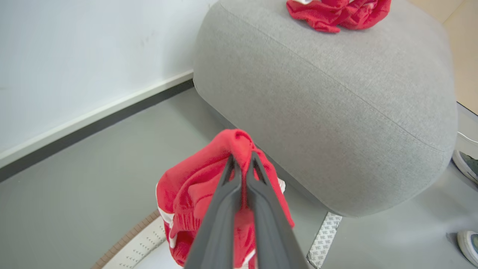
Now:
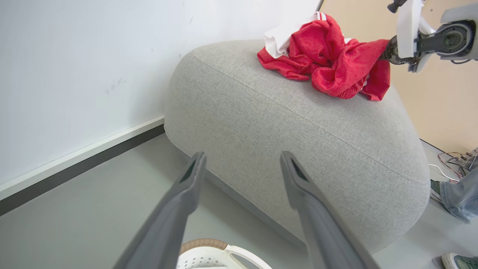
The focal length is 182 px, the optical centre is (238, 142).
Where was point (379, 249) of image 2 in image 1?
[383, 208]
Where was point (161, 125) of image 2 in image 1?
[192, 78]
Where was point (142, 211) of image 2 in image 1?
[175, 153]
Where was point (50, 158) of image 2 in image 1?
[100, 104]
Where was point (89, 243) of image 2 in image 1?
[134, 173]
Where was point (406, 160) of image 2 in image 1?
[428, 124]
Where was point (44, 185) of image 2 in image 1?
[97, 126]
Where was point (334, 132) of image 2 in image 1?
[355, 90]
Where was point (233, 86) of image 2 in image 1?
[257, 38]
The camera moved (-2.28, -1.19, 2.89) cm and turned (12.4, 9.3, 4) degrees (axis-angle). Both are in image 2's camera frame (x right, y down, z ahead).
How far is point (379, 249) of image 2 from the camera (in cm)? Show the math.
Match in image 1: (383, 208)
Lens distortion: too large to triangulate
Depth by eye ≈ 30.4 cm
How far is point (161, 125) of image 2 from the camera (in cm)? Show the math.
Match in image 1: (192, 78)
Lens distortion: small
Without the rotation = (192, 78) rotated by (-12.4, -9.3, -4) degrees = (159, 122)
Shift in y = 122 - 125 = -3 px, too small to triangulate
Depth by eye ≈ 59.6 cm
